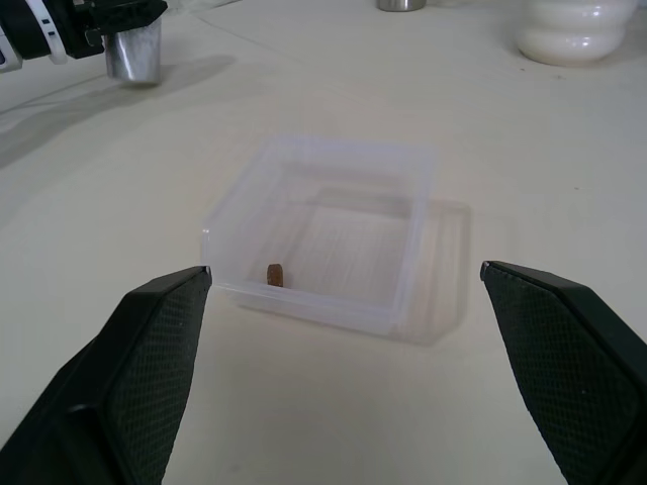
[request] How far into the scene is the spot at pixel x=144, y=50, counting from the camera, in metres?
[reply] around 0.39 metres
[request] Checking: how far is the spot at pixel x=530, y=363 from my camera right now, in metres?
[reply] around 0.08 metres
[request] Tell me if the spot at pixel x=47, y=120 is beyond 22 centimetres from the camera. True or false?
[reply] true
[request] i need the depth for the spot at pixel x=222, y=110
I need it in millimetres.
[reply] around 387 millimetres
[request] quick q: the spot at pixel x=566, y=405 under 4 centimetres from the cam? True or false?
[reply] false
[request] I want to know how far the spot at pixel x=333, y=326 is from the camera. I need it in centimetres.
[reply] around 20 centimetres
